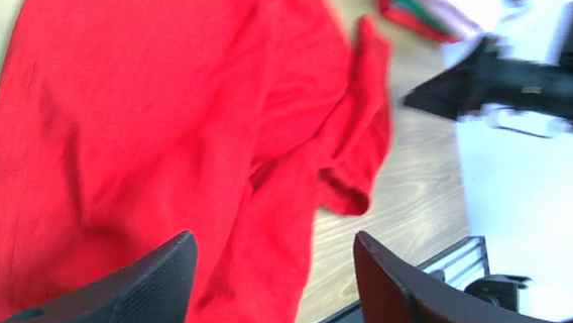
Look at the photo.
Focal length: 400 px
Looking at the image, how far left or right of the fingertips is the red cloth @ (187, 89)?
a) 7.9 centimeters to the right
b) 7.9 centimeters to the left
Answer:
b
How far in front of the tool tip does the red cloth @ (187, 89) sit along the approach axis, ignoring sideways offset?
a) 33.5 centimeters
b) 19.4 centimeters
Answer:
b
